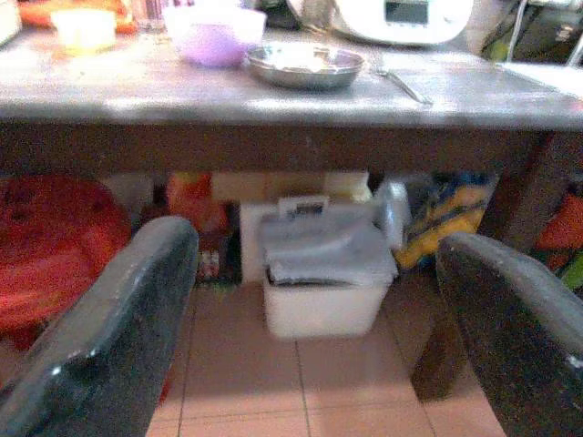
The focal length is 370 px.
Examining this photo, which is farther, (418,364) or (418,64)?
(418,364)

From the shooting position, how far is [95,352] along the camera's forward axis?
0.181 ft

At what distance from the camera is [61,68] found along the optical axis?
0.44m

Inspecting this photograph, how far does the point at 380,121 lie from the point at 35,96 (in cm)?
35.0

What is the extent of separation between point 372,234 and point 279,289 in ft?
0.93

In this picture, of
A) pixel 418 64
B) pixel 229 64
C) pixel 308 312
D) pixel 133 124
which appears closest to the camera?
pixel 133 124

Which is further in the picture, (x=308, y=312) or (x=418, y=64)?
(x=308, y=312)

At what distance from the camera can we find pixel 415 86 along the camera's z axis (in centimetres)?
48.7

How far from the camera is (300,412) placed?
83.6cm

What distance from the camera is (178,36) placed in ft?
1.54

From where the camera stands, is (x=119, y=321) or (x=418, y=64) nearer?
(x=119, y=321)

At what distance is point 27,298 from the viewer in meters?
0.54

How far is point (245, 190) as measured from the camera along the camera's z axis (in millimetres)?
955

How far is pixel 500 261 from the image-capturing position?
7.9 centimetres

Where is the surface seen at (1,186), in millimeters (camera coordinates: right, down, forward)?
(-521, -55, 655)

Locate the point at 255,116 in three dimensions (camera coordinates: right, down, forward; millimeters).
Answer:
(-39, -102, 377)

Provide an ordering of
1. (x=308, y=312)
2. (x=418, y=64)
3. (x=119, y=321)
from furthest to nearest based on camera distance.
(x=308, y=312) → (x=418, y=64) → (x=119, y=321)

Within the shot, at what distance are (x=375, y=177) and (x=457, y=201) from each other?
270 mm

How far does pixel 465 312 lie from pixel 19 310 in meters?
0.65

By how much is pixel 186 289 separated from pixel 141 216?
0.97 metres

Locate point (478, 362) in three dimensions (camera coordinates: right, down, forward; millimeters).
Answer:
(41, 32, 81)

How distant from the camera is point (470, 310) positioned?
0.09 m

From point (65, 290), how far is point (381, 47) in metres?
0.69
